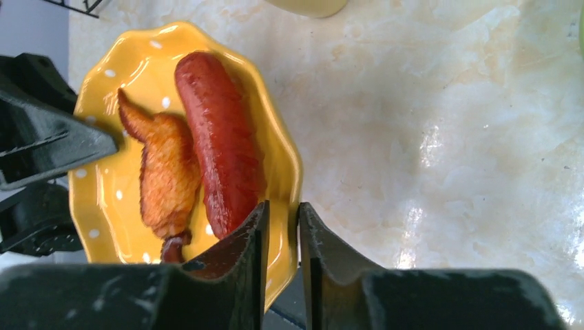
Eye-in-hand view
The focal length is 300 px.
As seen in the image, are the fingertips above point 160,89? No
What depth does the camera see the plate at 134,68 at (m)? 0.192
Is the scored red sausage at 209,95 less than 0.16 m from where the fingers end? Yes
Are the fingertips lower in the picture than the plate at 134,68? Yes
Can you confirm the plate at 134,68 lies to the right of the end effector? No
